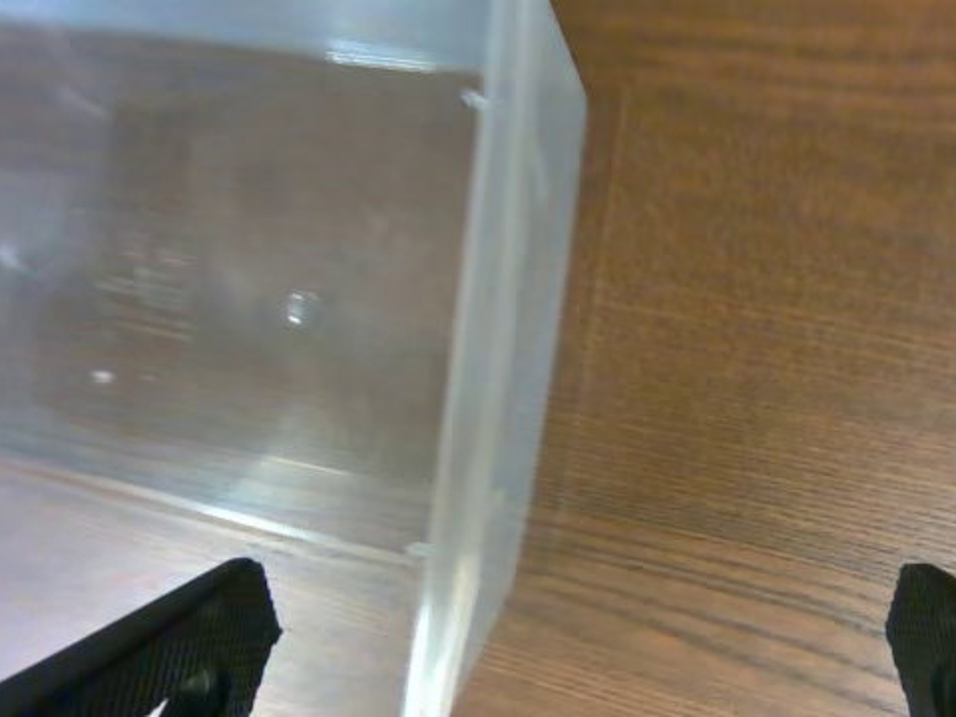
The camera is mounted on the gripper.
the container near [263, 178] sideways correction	Left by 10.5 centimetres
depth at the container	21.6 centimetres
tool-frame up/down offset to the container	Up by 3.6 centimetres
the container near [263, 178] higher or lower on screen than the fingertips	Higher
